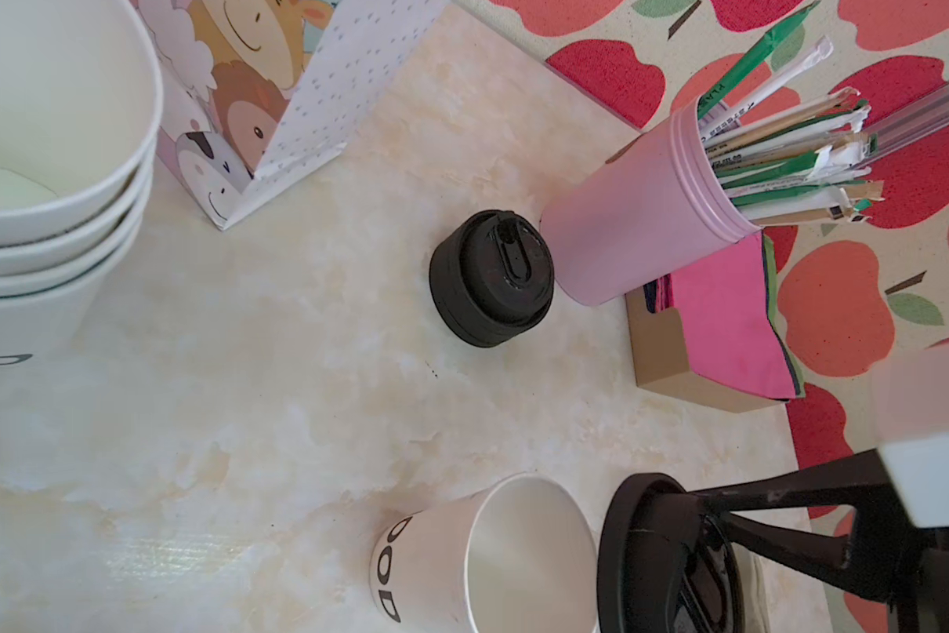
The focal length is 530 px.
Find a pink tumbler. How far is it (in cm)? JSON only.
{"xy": [648, 216], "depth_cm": 40.8}
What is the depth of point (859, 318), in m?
0.727
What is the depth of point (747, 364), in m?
0.571
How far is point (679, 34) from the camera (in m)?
0.590
